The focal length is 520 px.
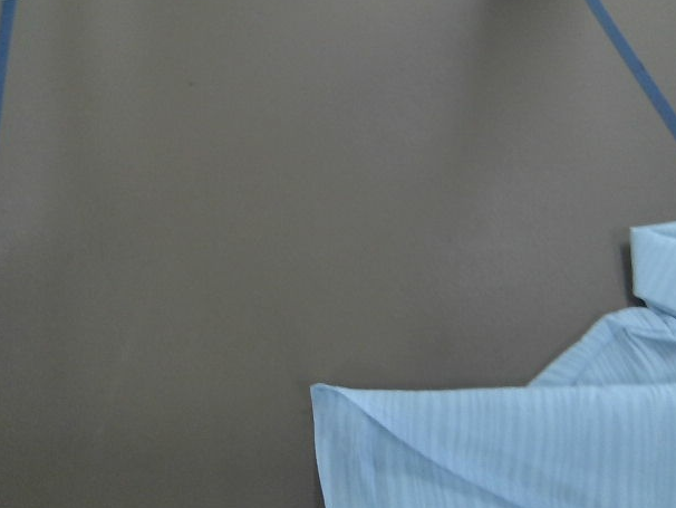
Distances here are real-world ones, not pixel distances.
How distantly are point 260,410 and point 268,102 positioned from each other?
0.185 meters

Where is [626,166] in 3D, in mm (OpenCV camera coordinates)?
(163, -49, 293)

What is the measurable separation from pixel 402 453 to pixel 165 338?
12.2cm

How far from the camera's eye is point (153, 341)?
24.8 cm

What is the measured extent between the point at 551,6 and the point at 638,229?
0.180m

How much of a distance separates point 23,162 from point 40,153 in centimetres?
1.0

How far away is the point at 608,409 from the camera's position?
0.230 m

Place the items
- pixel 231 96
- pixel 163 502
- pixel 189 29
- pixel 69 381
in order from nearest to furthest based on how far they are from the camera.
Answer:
pixel 163 502 < pixel 69 381 < pixel 231 96 < pixel 189 29

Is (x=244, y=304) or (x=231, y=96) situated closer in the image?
(x=244, y=304)

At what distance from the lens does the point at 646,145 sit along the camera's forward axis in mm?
300

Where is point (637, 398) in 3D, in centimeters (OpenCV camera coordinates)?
(13.4, 6.5, 23.2)

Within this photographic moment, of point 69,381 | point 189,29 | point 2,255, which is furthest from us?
point 189,29

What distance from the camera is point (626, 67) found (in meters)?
0.330

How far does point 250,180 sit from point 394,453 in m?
0.162

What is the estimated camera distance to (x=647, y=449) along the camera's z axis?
0.222 meters

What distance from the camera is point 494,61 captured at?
0.333m

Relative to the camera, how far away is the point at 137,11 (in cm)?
36.0

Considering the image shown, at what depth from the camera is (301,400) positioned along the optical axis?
23.4 cm

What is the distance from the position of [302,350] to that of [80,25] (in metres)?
0.278

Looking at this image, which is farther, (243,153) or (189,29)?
(189,29)

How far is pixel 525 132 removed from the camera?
0.306 metres

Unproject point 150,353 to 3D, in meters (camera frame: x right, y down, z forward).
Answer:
(-0.089, 0.047, 0.245)
